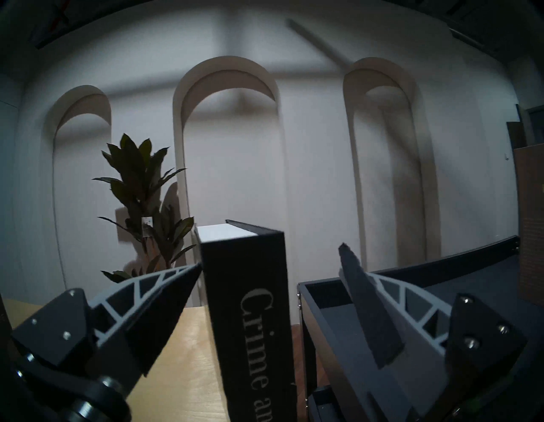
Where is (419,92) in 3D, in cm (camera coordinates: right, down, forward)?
(132.4, -105.6, 156.8)

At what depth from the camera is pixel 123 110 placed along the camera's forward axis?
1376 millimetres

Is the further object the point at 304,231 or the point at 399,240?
the point at 399,240

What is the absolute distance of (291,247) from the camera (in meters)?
1.634

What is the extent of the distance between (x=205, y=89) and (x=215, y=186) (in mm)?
818

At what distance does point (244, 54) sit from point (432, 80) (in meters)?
1.706

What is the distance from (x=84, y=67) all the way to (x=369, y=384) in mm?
2490

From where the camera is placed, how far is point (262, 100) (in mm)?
1648

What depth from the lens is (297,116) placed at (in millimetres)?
1483

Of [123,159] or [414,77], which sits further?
[414,77]

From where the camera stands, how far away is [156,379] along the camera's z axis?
309 millimetres

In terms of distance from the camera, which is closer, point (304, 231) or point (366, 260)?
point (304, 231)

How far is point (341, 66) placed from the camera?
59.16 inches

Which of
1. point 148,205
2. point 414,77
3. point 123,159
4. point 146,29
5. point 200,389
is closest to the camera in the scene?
point 200,389

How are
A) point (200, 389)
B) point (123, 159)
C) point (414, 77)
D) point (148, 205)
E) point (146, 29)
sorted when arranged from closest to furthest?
point (200, 389), point (123, 159), point (148, 205), point (146, 29), point (414, 77)

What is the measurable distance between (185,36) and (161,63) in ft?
0.966

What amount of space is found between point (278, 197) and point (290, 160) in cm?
32.6

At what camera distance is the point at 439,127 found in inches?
61.94

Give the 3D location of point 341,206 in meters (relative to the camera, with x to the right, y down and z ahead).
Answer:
(0.535, -0.041, 1.519)

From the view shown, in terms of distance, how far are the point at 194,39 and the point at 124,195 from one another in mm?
1308

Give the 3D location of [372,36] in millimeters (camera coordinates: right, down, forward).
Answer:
(912, -1549, 1522)

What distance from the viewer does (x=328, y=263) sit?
152.4 cm

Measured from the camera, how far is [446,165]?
1580 millimetres
